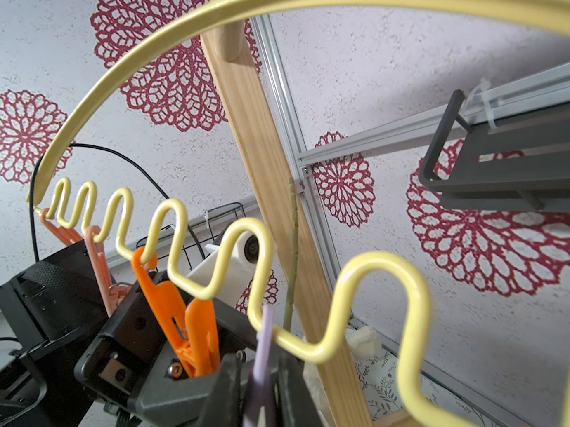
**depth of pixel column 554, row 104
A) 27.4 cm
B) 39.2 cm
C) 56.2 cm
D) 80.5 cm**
A

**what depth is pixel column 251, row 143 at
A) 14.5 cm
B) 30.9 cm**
B

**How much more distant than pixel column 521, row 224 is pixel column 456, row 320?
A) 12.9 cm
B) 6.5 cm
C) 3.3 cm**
A

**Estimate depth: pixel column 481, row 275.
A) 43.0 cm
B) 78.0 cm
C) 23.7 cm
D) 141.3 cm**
A

